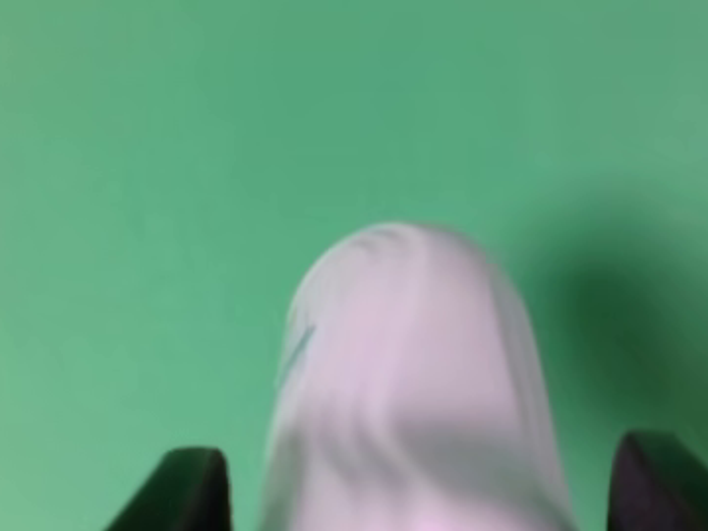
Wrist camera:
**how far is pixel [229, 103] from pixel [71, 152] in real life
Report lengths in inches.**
Approx. 1.8 inches

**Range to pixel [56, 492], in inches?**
Approx. 13.7 inches

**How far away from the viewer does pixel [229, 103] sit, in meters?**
Approx. 0.335 meters

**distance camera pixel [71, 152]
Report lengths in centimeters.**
Approx. 33.7 centimeters

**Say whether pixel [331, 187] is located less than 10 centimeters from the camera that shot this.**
No

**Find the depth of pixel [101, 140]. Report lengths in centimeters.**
Approx. 33.6 centimeters

